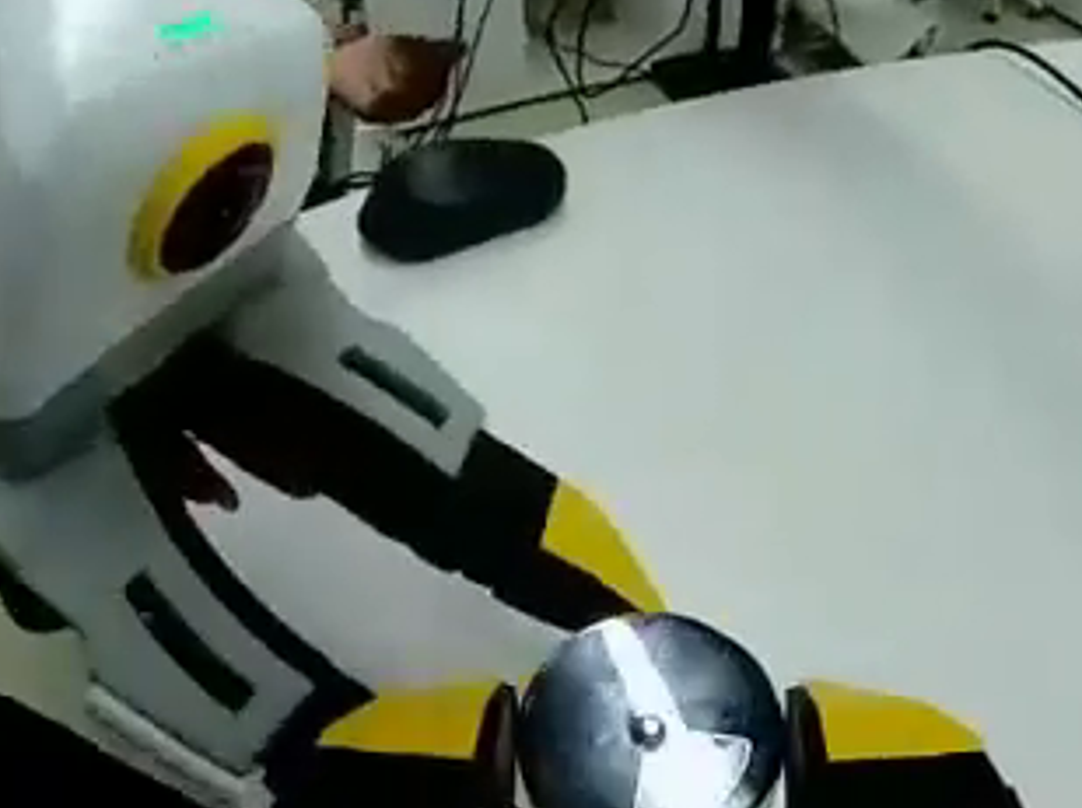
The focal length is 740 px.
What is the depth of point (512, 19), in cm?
172.6
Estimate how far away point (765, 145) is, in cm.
38.9
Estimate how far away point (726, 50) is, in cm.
179.7
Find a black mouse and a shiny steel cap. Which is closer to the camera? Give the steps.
Black mouse: pixel (456, 194), depth ≈ 32.1 cm
Shiny steel cap: pixel (649, 736), depth ≈ 10.6 cm
Comparison: 10.6 < 32.1
Answer: shiny steel cap
